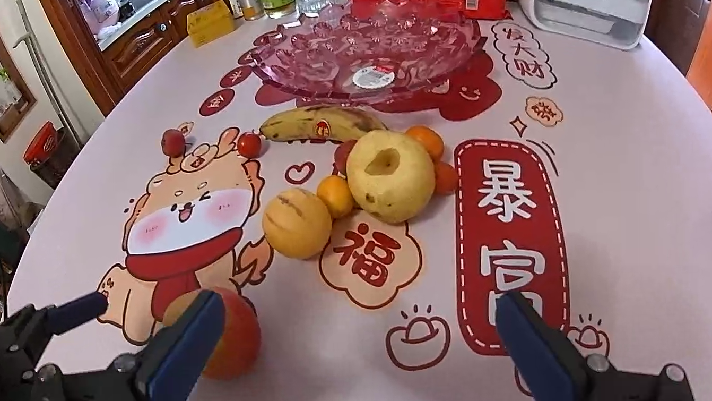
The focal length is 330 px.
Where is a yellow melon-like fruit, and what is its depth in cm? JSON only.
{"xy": [297, 224], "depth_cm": 22.1}
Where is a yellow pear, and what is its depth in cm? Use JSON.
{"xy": [391, 176], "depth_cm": 22.9}
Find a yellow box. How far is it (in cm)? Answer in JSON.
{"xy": [211, 22], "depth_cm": 57.0}
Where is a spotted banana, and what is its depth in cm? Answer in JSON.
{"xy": [322, 125], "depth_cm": 31.6}
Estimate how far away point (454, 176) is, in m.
0.27
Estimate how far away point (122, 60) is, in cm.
108.0
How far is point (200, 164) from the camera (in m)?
0.35
